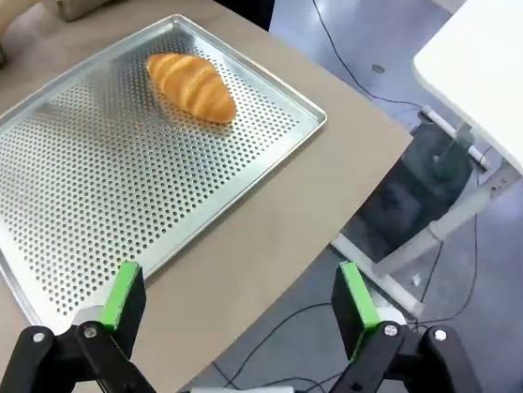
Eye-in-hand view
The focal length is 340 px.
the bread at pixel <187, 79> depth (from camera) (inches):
15
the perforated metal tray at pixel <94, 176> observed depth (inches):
14
